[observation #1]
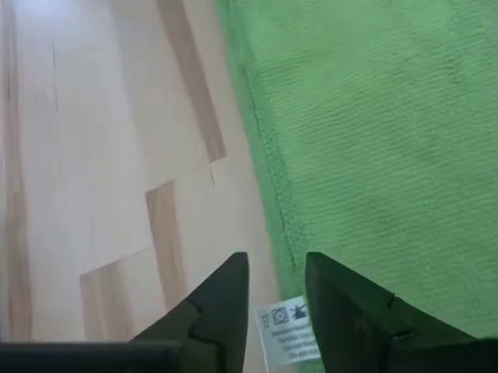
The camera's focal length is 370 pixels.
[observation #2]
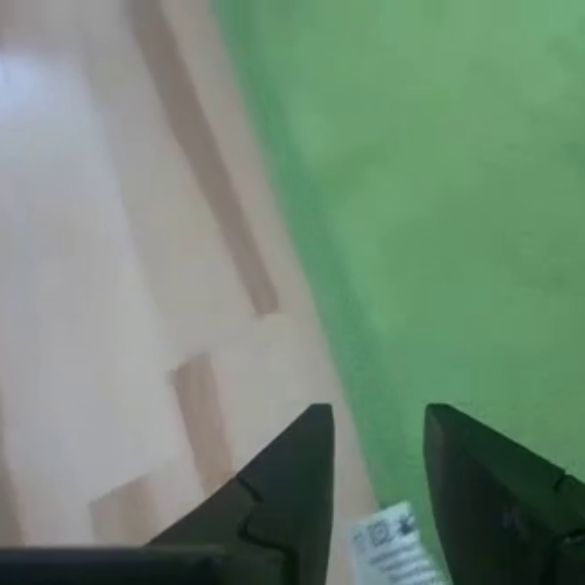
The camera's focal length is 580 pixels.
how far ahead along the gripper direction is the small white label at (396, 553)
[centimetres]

1.9 cm

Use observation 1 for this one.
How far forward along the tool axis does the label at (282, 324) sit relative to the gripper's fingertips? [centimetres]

1.2 cm

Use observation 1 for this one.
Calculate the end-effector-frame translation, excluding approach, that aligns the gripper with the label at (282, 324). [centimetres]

Right: 0.4 cm, down: 3.2 cm

